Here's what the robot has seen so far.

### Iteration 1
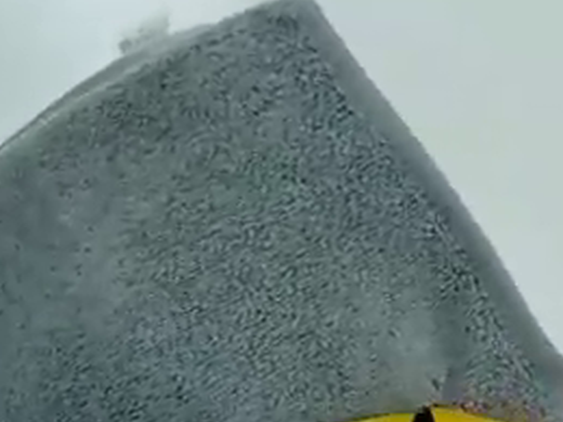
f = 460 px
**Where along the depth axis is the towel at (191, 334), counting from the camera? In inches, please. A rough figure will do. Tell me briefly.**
The depth of the towel at (191, 334) is 5 inches.

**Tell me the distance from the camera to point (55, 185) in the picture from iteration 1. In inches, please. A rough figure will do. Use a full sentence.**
Point (55, 185) in the picture from iteration 1 lies at roughly 6 inches from the camera.

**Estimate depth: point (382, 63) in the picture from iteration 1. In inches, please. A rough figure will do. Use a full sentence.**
The camera sees point (382, 63) in the picture from iteration 1 at a depth of 7 inches.


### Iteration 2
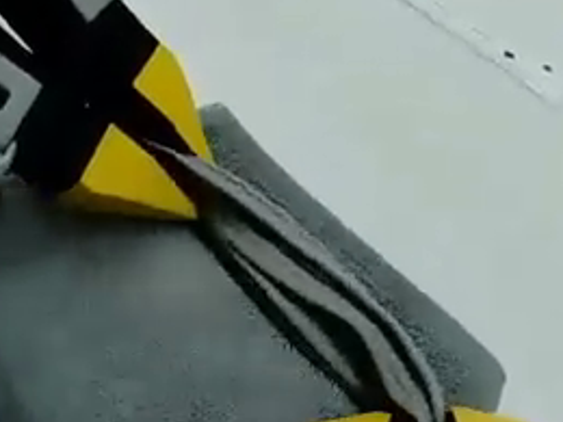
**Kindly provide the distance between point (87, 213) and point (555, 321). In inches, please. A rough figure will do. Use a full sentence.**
Taking depth into account, point (87, 213) and point (555, 321) are 8 inches apart.

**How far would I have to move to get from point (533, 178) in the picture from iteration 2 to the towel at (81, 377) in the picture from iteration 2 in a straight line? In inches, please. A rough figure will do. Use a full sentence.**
The actual distance between point (533, 178) in the picture from iteration 2 and the towel at (81, 377) in the picture from iteration 2 is close to 9 inches.

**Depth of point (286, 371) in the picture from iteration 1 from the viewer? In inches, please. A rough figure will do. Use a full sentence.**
The distance between the camera and point (286, 371) in the picture from iteration 1 comes out to 5 inches.

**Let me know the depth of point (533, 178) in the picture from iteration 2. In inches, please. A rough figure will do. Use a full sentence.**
The estimated depth of point (533, 178) in the picture from iteration 2 from the camera is 9 inches.

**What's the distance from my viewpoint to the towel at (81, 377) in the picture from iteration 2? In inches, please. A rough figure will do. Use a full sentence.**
The camera sees the towel at (81, 377) in the picture from iteration 2 at a depth of 5 inches.

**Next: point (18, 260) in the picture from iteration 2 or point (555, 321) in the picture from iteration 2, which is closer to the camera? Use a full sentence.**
Checking point (18, 260) in the picture from iteration 2 against point (555, 321) in the picture from iteration 2, the one with less depth is point (18, 260) in the picture from iteration 2.

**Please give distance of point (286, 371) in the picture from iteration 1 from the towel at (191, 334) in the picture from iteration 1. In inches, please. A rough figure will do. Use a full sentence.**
As the crow flies, point (286, 371) in the picture from iteration 1 to the towel at (191, 334) in the picture from iteration 1 is 1 inch.

